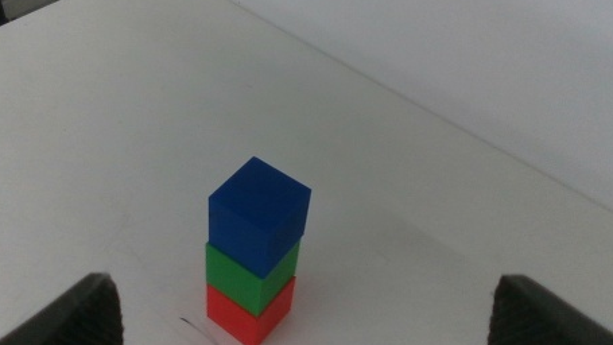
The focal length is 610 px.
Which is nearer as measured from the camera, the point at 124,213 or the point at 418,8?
the point at 124,213

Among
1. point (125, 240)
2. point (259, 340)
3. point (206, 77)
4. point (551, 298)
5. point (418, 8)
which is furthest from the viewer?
point (206, 77)

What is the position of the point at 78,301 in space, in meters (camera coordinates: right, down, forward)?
(-0.037, 0.021, 0.099)

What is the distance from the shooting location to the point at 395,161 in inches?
25.87

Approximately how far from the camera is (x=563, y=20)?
22.55 inches

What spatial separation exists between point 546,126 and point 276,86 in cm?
29.4

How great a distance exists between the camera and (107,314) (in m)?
0.105

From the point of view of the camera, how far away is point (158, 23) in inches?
30.35

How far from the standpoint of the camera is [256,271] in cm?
41.3

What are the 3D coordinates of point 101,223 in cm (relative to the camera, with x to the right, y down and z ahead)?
(-18.6, 4.6, 54.6)

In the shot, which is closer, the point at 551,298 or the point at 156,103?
the point at 551,298

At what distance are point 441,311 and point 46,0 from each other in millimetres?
725

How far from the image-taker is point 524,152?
67.7 cm

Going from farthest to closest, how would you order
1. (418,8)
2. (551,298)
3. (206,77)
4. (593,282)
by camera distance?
(206,77)
(418,8)
(593,282)
(551,298)

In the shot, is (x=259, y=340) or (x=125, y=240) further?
(x=125, y=240)

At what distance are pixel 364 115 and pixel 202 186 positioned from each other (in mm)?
216

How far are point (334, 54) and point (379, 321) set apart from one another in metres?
0.371

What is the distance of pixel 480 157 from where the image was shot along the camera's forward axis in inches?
26.72

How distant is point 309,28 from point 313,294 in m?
0.377

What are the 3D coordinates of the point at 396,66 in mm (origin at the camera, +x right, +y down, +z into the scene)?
(106, -124, 719)

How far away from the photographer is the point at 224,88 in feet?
2.297

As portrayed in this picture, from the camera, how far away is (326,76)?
74.3 cm

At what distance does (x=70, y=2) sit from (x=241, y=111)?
0.302 metres
